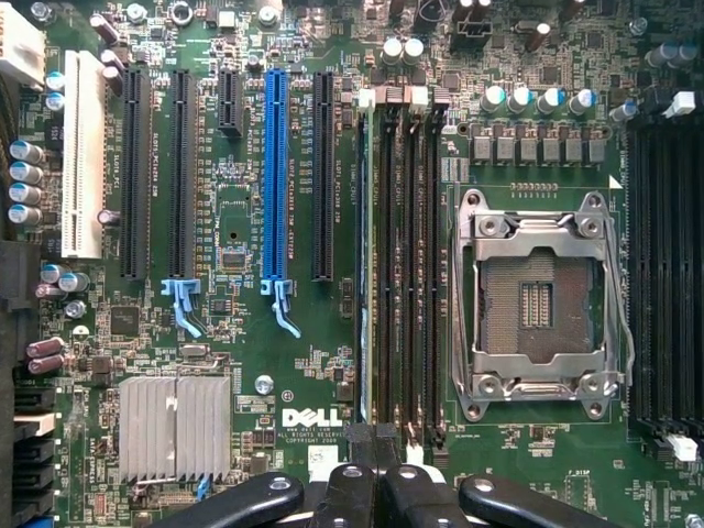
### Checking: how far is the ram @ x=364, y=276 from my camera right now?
Around 19.1 cm.

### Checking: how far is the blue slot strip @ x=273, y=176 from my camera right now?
Around 18.7 cm.

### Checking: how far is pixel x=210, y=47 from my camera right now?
Around 19.6 cm.

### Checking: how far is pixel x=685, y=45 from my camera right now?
Around 20.2 cm.

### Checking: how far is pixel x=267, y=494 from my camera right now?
Around 8.3 cm.

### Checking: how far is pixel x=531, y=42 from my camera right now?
Around 19.5 cm.

